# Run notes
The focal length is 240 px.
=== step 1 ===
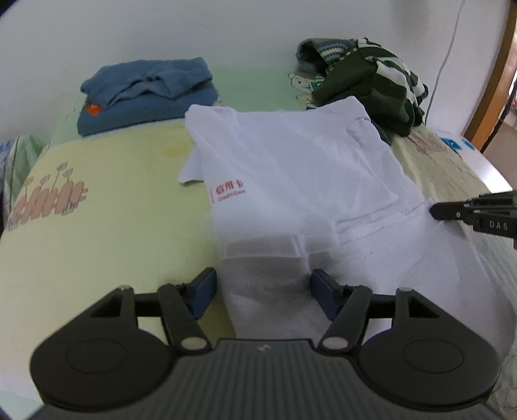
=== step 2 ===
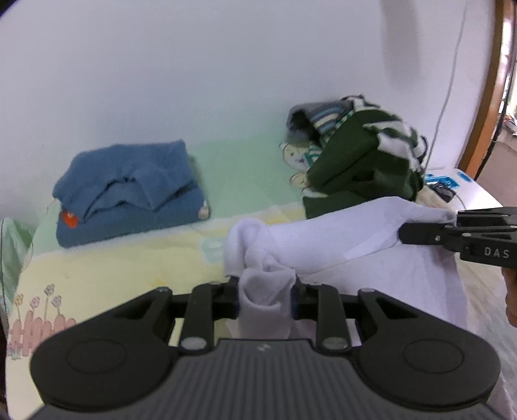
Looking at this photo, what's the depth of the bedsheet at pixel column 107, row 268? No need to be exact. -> roughly 239 mm
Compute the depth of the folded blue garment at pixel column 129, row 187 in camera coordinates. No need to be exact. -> roughly 276 mm
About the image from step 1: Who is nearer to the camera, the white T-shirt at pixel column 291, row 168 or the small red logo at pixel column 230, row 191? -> the small red logo
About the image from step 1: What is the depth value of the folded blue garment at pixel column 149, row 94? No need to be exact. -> roughly 281 mm
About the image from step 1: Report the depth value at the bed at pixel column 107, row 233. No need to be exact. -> roughly 176 mm
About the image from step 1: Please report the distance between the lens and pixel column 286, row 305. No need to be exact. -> roughly 142 mm
